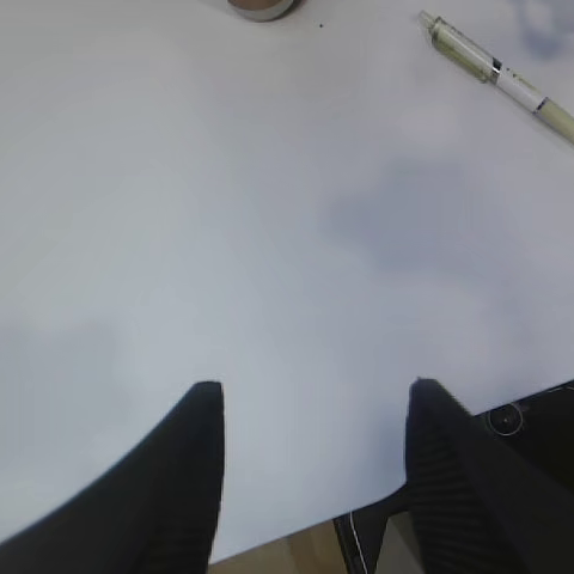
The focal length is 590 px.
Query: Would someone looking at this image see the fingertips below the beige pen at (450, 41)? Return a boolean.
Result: true
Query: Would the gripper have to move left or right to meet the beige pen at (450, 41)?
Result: right
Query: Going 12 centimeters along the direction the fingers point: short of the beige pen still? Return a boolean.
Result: true
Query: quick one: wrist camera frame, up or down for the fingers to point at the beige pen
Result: up
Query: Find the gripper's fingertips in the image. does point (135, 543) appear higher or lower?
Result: lower
